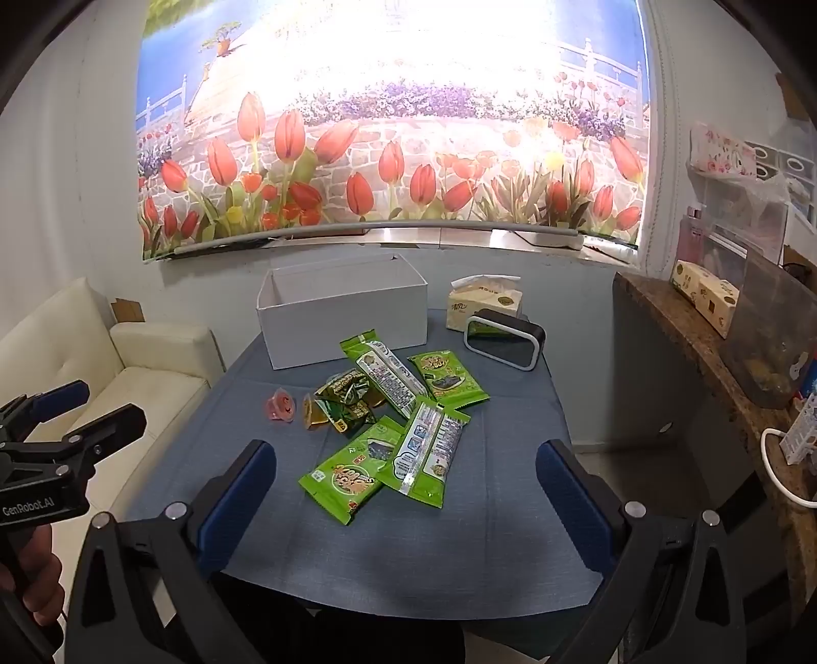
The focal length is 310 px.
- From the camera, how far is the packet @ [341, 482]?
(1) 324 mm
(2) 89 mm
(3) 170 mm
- 1
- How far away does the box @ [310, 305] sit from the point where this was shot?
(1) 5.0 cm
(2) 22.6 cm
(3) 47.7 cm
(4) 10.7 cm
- 3
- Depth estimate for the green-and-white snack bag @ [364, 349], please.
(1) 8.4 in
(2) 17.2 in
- 2
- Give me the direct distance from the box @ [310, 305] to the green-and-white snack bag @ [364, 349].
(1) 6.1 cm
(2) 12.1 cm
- 2
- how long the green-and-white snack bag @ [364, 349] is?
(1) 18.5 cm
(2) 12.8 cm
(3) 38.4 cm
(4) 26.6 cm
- 2
